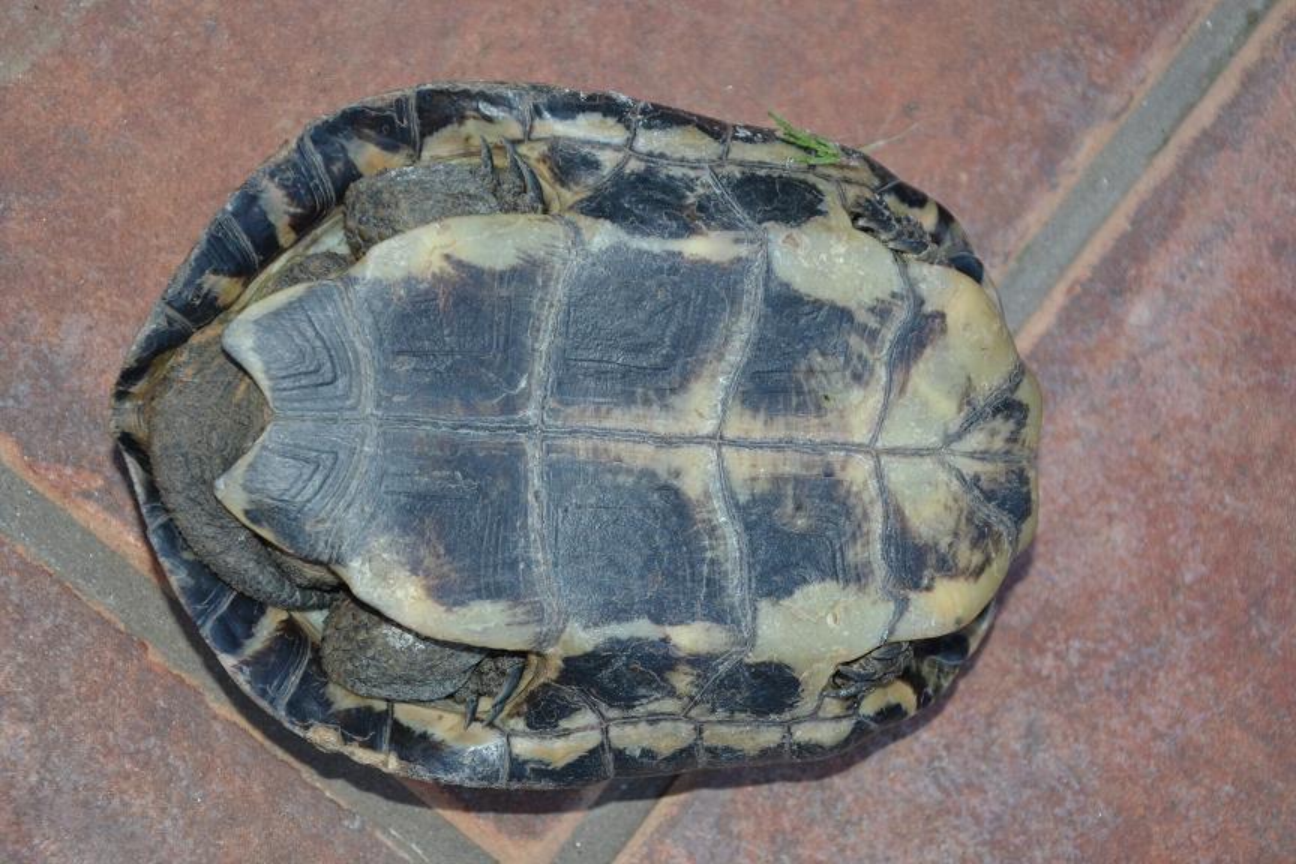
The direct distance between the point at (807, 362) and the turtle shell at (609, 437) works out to 0.040 m.
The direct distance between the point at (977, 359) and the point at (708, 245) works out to 0.056 m.
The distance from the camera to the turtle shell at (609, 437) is 0.384 m.
